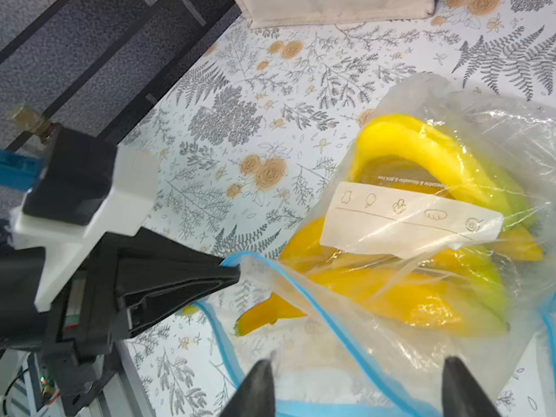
depth of the bananas seen at x=419, y=155
Use inches. No need to be exact. Reply in plain English. Answer: I'd say 11 in.
How far into the scene is pixel x=452, y=106, counting from the camera, in inches? No need to be exact. Reply in plain English. Answer: Depth: 15 in.
Along the viewing direction, how far away is pixel x=165, y=53, in inches? No need to be exact. Reply in plain English. Answer: Approximately 30 in.
